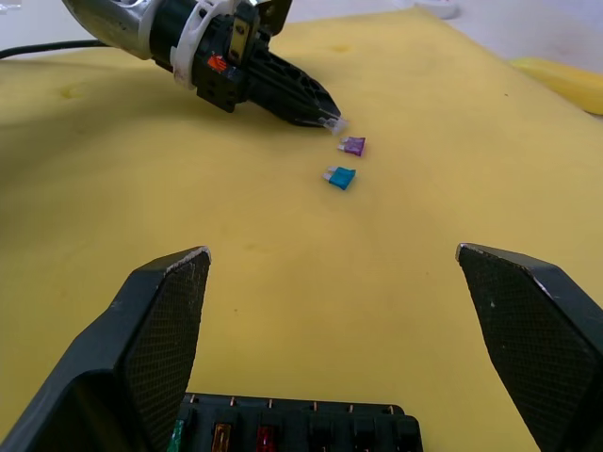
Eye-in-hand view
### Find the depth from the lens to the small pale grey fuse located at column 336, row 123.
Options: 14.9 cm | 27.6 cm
27.6 cm

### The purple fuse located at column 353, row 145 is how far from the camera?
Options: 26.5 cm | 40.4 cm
26.5 cm

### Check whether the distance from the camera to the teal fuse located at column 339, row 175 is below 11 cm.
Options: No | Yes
No

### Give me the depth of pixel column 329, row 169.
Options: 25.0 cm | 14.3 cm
25.0 cm

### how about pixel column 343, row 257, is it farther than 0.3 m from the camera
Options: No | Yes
No

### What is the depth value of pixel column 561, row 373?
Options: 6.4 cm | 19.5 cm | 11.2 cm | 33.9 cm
6.4 cm

